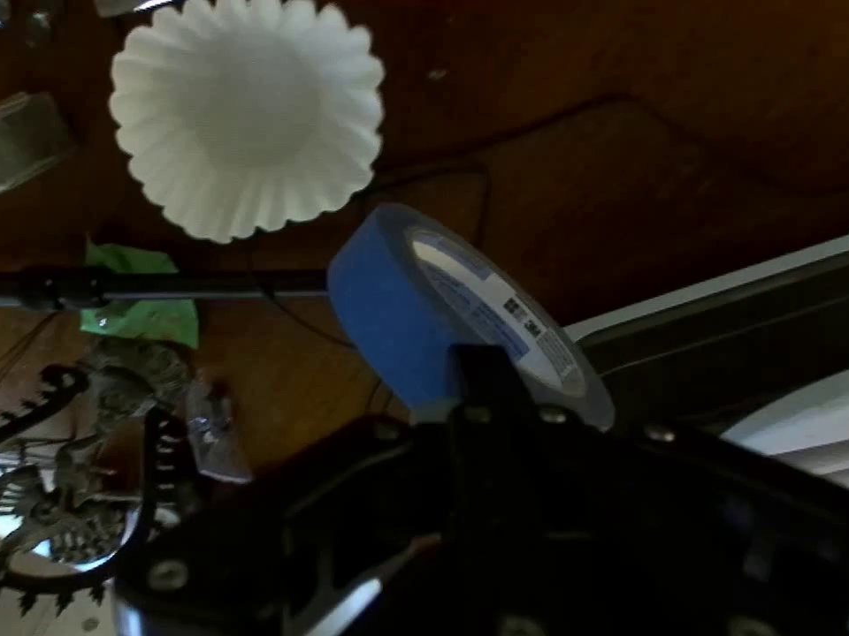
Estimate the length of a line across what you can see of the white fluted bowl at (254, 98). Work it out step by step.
Physical size ≈ 15.3 cm
Edges: (115, 121), (381, 121)
Size in the image = 381 − 115 = 266 px
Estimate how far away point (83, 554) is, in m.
0.391
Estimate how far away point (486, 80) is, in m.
0.404
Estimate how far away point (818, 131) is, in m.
0.400
